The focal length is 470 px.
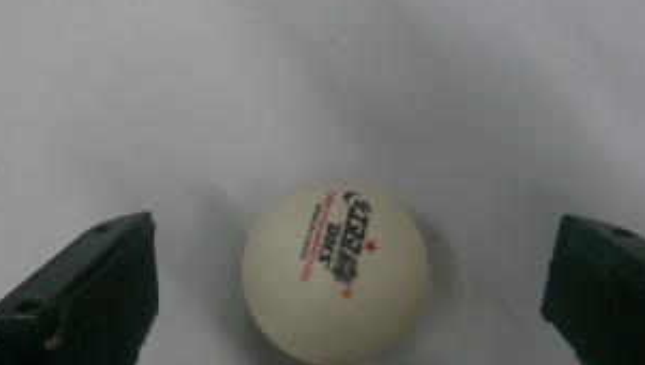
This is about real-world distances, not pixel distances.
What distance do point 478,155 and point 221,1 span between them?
8.2cm

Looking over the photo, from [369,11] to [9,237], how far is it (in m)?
0.12

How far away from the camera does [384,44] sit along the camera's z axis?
0.426 ft

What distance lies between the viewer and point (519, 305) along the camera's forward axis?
123 millimetres

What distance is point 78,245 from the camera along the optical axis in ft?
0.25

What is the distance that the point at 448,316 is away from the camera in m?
0.12

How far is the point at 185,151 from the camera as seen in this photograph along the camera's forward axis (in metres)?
0.12

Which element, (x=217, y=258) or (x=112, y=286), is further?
(x=217, y=258)

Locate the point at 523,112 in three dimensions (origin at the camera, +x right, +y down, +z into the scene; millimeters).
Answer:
(54, -19, 129)

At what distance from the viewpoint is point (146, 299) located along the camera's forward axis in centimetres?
8.4

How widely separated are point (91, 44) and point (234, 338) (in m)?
0.09

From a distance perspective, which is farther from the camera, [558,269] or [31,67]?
[31,67]

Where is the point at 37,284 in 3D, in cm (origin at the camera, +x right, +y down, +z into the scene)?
(-4.1, 1.5, 6.4)

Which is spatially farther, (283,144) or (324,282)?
(283,144)

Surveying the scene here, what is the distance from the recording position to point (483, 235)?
0.12 meters

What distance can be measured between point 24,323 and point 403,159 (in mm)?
95

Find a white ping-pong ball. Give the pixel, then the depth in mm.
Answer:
(337, 275), 82 mm

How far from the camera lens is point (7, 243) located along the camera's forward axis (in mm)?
120
